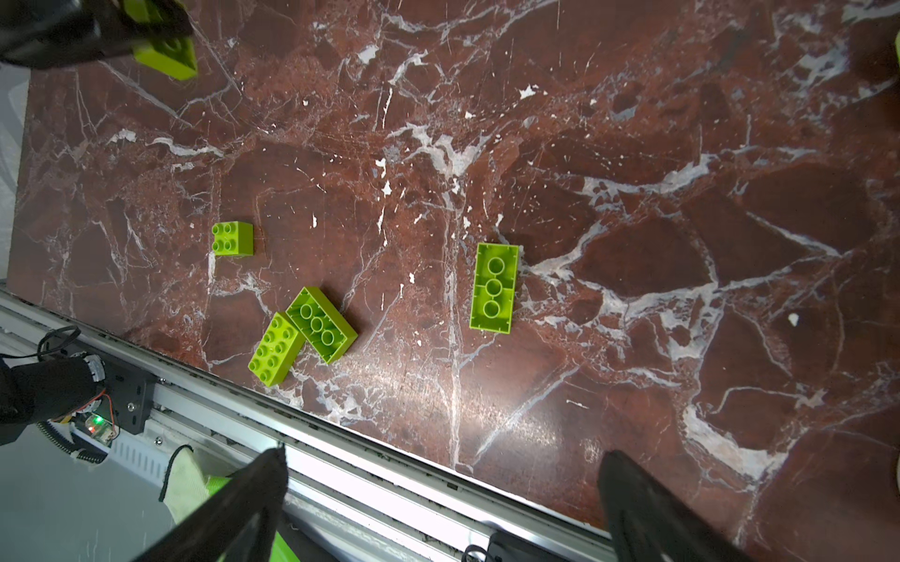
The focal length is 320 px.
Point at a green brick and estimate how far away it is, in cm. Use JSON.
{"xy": [314, 313], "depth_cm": 29.7}
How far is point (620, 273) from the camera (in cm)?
24.3
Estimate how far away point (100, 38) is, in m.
0.177
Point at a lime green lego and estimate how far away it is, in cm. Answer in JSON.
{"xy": [279, 346], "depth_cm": 30.4}
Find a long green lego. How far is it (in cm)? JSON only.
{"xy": [170, 57], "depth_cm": 22.8}
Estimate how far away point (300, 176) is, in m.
0.324
